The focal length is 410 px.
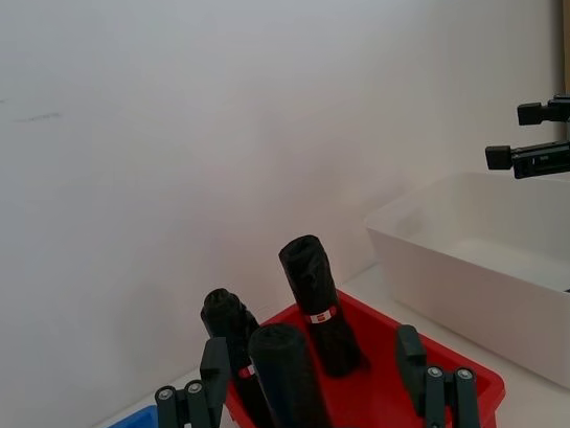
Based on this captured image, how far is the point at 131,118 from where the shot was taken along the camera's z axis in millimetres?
459

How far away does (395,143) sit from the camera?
0.64m

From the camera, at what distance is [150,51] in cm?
45.5

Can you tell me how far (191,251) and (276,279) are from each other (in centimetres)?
13.0

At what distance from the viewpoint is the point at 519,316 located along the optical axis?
0.35 m

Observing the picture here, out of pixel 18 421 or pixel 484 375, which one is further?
pixel 18 421

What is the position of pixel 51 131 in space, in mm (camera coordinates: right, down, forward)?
(-239, -85, 426)

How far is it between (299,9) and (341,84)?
0.11m

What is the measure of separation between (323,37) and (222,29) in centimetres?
14.1

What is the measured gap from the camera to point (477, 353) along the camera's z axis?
42.4 centimetres

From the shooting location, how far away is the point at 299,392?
0.937 ft

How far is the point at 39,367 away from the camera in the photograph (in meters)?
0.46

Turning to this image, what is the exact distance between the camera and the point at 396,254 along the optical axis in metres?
0.48

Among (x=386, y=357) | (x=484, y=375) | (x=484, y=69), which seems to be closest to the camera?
(x=484, y=375)

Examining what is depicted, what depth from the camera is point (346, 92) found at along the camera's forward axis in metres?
0.58

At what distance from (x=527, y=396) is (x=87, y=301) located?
0.46 metres

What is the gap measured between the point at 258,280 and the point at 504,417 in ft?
1.06

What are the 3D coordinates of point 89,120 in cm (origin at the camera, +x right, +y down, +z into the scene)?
(-20.8, -9.9, 44.0)

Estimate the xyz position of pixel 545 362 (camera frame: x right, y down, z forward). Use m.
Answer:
(0.228, 0.130, 0.353)

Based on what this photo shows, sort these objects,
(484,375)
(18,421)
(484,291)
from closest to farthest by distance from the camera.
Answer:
(484,375) < (484,291) < (18,421)

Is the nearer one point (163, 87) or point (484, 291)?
point (484, 291)

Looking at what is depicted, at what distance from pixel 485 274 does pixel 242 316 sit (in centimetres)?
22.1

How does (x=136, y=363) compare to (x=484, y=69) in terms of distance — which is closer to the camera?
(x=136, y=363)
